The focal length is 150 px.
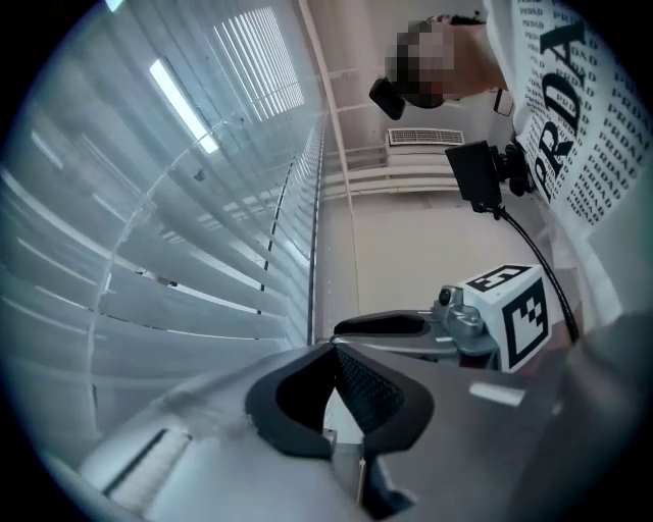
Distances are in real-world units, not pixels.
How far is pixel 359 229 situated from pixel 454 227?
1.19m

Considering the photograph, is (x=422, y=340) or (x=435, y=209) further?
(x=435, y=209)

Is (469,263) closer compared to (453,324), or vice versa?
(453,324)

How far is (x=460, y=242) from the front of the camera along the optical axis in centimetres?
144.5

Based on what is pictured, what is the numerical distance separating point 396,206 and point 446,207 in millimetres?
711

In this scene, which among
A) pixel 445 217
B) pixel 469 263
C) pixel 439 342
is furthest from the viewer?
pixel 445 217

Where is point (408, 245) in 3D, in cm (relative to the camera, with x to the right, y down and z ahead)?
(86.9, -18.1, 154.5)

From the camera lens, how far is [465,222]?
1544 mm

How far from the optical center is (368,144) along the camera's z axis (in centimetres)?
157.5

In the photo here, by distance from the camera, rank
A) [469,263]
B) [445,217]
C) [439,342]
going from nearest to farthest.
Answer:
1. [439,342]
2. [469,263]
3. [445,217]

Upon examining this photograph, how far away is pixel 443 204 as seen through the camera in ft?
5.68

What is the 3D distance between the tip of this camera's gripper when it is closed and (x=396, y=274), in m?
1.48

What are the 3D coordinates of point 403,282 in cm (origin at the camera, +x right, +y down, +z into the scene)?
(72.2, 20.2, 138.0)

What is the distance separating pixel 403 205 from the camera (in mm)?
1813

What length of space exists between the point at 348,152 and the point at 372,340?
6.826 ft

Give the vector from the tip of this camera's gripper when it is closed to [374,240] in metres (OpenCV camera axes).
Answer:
(0.510, -0.295, 1.538)

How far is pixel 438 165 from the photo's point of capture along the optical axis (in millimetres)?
1340

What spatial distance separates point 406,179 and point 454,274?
114.1 centimetres

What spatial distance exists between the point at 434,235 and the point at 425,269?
476mm

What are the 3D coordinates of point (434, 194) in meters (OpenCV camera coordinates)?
(1.508, -0.966, 1.834)

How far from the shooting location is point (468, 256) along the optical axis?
4.437ft

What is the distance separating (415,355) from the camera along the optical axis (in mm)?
100

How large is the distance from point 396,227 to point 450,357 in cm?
178.8

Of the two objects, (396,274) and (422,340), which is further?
(396,274)

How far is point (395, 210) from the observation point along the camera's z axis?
1.79 metres
